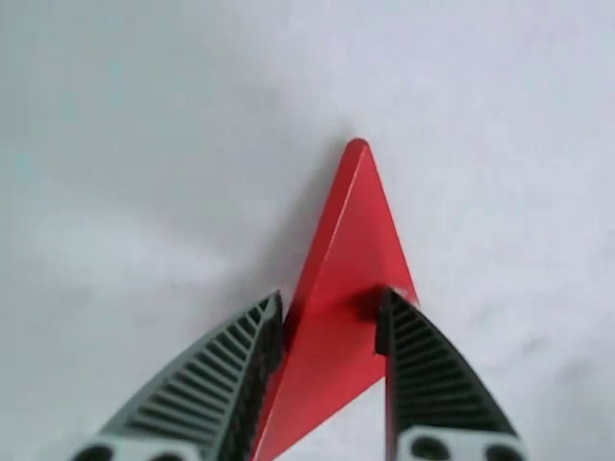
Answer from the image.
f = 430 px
[INFO] camera depth of the red triangle located at (351, 230): 11.5 cm
[INFO] camera depth of the surface at (76, 207): 12.2 cm
[INFO] camera depth of the surface at (36, 195): 12.1 cm
